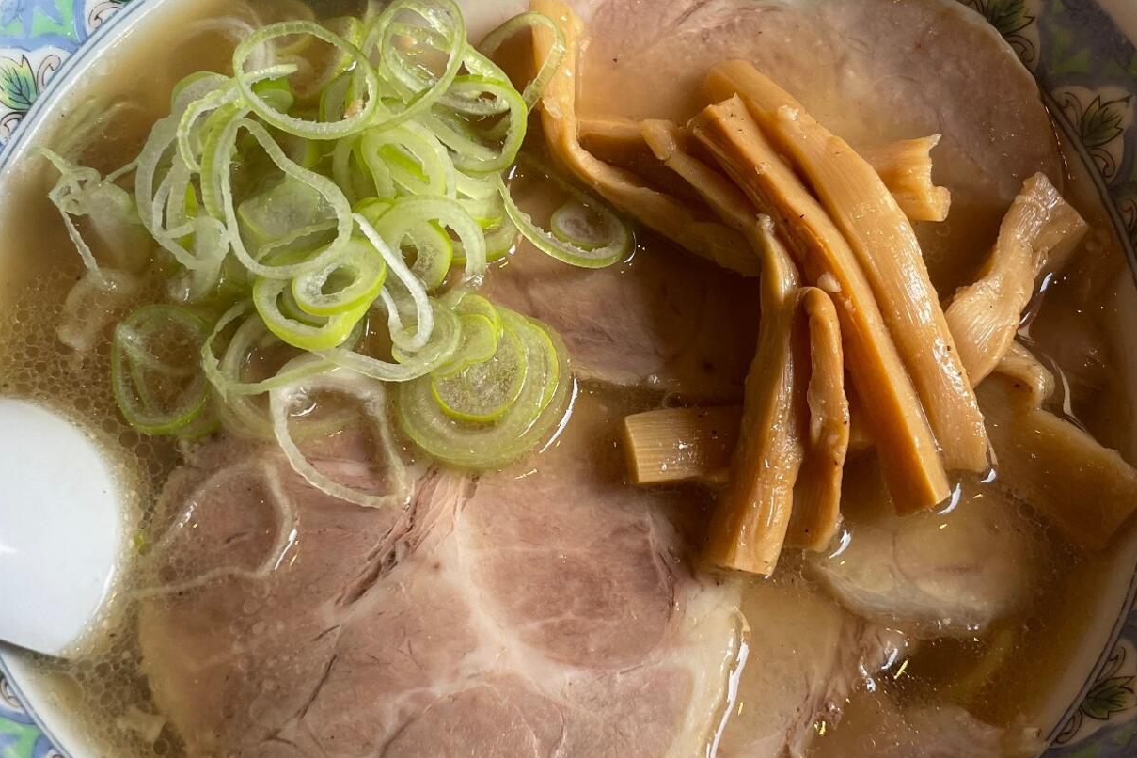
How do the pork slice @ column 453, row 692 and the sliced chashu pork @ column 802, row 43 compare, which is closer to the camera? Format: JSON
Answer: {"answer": "pork slice"}
